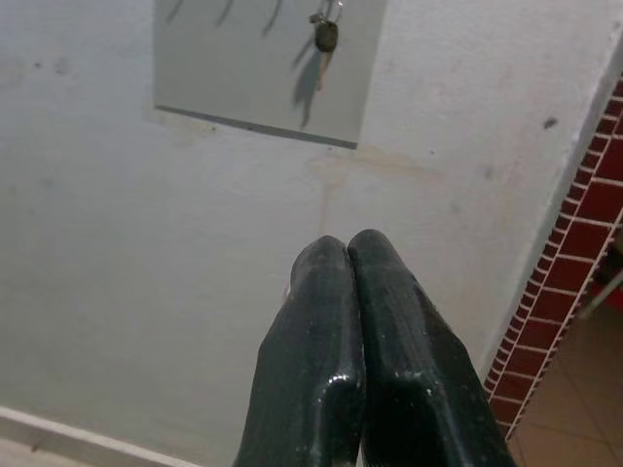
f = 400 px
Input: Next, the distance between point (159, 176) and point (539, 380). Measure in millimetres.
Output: They're about 669 mm apart.
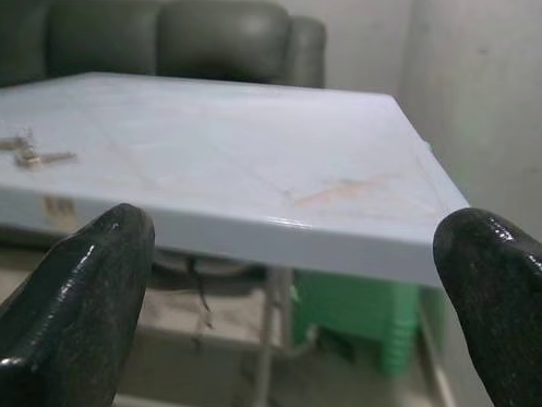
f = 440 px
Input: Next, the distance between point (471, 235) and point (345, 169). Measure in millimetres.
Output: They're about 403 mm apart.
